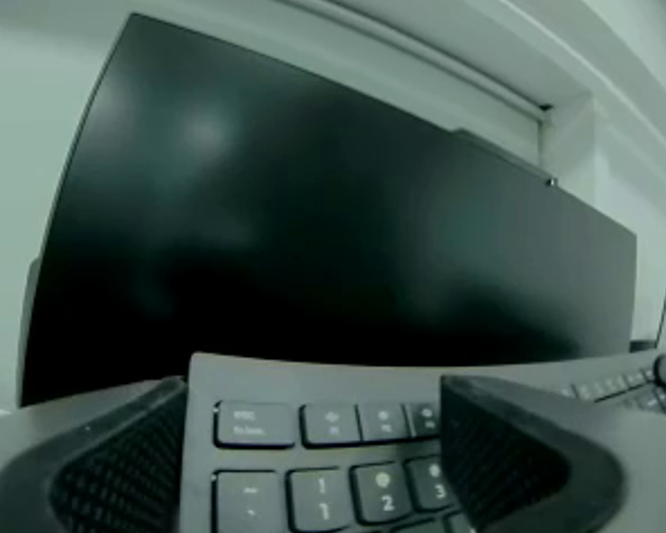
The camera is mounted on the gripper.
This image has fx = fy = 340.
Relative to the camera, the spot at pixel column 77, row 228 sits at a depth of 5.2in.
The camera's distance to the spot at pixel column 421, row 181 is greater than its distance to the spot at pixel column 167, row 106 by 2.5in.
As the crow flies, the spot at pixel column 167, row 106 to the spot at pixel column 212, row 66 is 1.3in.
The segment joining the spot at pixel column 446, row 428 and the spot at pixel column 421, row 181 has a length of 6.1in.
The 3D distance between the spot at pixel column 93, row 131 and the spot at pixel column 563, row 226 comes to 14.1in.
